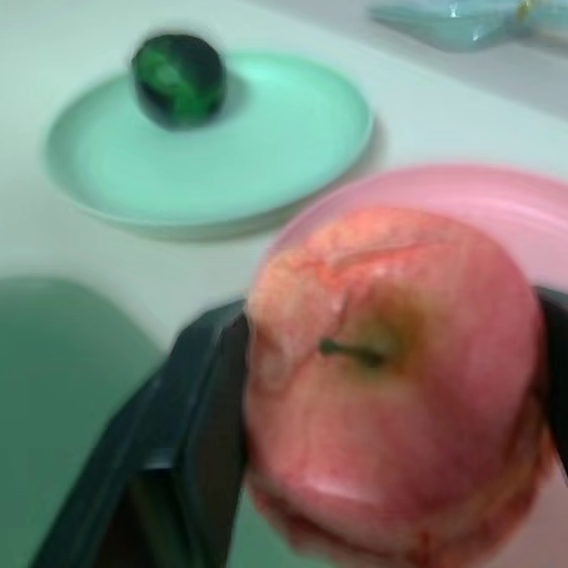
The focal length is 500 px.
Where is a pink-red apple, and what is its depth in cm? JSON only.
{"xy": [399, 442], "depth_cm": 7.3}
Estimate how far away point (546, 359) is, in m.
0.083
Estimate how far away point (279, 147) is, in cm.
31.5
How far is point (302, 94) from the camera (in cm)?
34.8
